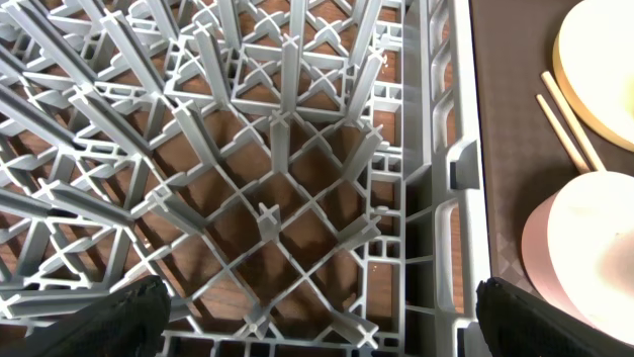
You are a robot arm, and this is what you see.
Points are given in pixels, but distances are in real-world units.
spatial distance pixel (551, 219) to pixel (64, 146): 35.4 cm.
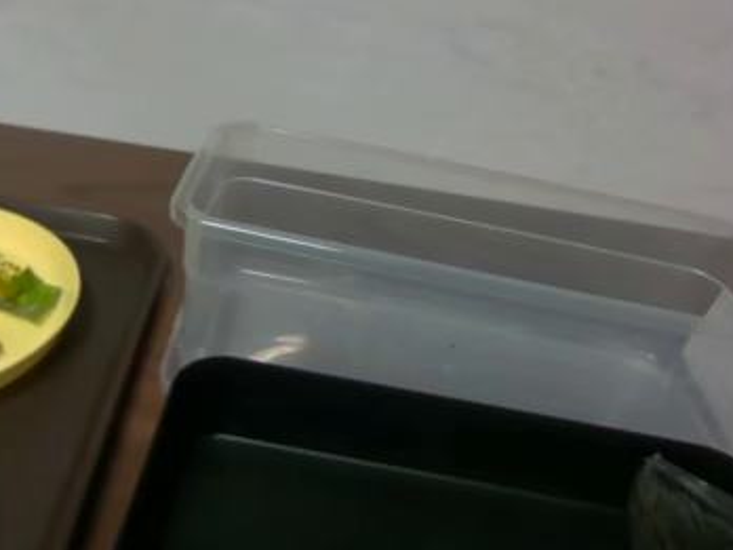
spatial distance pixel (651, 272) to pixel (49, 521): 35.5 cm.
